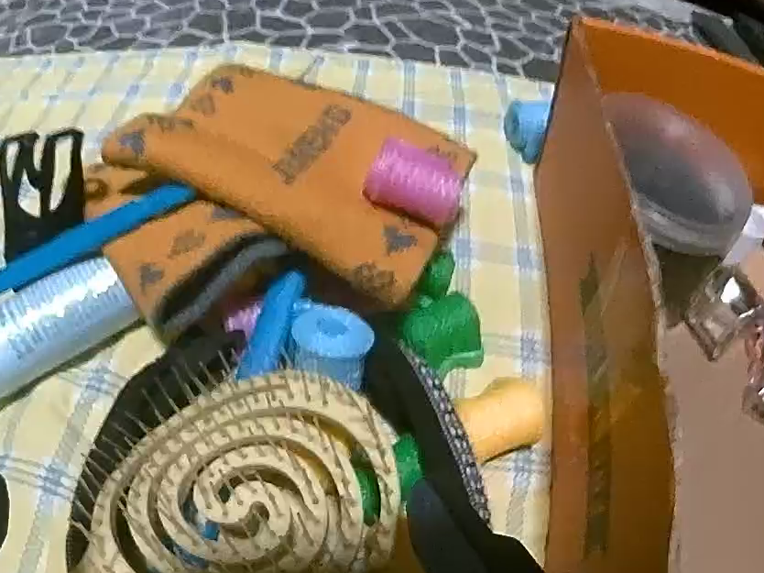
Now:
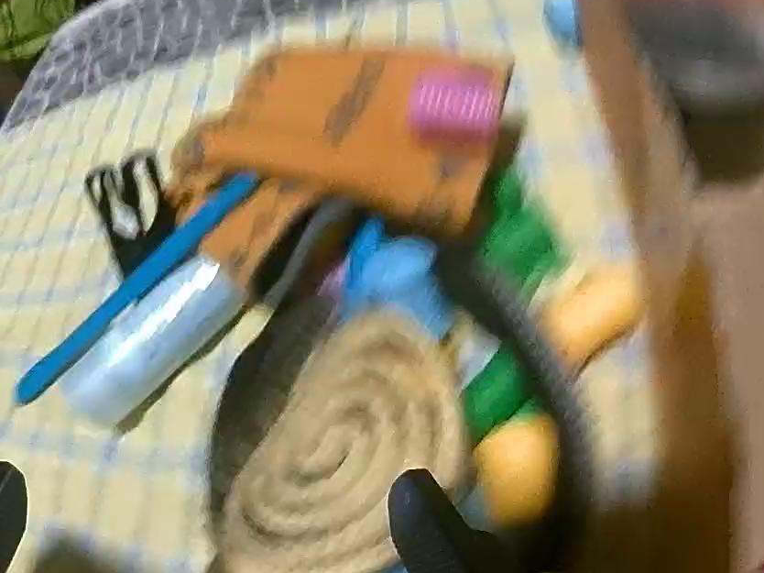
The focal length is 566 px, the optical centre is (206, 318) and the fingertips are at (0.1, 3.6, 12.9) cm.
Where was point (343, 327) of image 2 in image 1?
[254, 372]
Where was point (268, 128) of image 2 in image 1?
[216, 144]
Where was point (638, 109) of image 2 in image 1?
[608, 234]
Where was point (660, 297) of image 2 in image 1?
[565, 415]
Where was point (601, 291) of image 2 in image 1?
[512, 396]
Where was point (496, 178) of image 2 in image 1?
[433, 259]
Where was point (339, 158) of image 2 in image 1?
[286, 195]
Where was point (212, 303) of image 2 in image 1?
[103, 312]
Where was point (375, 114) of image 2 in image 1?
[332, 161]
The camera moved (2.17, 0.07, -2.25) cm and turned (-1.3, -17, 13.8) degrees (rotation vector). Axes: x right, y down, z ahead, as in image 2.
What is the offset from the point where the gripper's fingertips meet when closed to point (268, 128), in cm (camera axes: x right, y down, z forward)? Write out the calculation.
Match in image 1: (216, 144)
Lens distortion: small
Corrected for the turn = (216, 144) rotated by (1.3, 17, -13.8) degrees = (342, 105)
Parallax in x = 342 - 268 = 74 px
Pixels from centre = 342 - 206 = 136 px
Depth = (focal length * move right - pixels from centre * move ahead) / parallax = (566 * 2.17 - 136 * (-2.25)) / 74 = (1228.22 - (-306)) / 74 = 1534.22 / 74 = 20.7 cm
Right of the camera: about 2.4 cm
Down from the camera: about -7.3 cm
Offset = (right, down, depth) - fingertips = (2.4, -7.3, 20.7) - (0.1, 3.6, 12.9) = (2.3, -10.9, 7.8) cm
Between the fingers? no
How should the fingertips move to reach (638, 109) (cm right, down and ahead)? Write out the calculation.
Match in image 1: (608, 234)
Lens distortion: too large to triangulate
Depth: about 12.1 cm
Right of the camera: about 12.7 cm
Down from the camera: about -6.1 cm
Offset = (right, down, depth) - fingertips = (12.7, -6.1, 12.1) - (0.1, 3.6, 12.9) = (12.6, -9.7, -0.8) cm
Between the fingers? no
